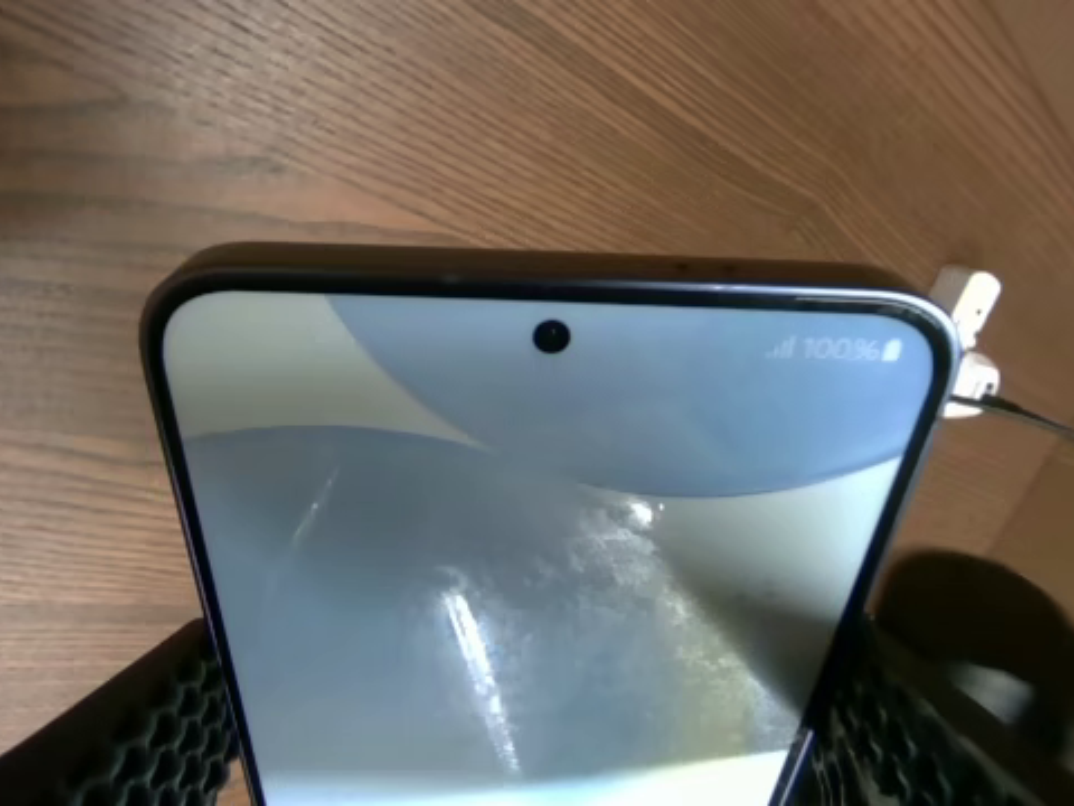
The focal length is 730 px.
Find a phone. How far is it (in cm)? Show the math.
Location: (544, 466)
Edges: (185, 522), (885, 543)
Size in pixels = sqrt((885 - 185)^2 + (543 - 522)^2) = 700 px
True size ≈ 7.2 cm
Distance = focal length * true size / size in pixels = 730 * 7.2 / 700 = 7.5 cm
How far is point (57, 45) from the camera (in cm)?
21.4
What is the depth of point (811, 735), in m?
0.088
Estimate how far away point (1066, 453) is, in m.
0.840
